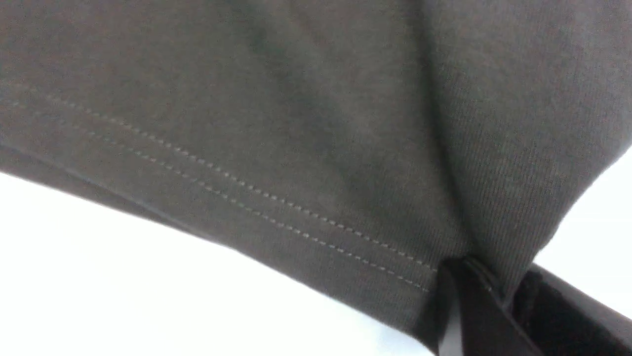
more distant: pixel (4, 294) or pixel (602, 128) ... pixel (4, 294)
depth reading for pixel (198, 183) ... 13.5 centimeters
measured depth of pixel (402, 81) ... 13.0 centimeters
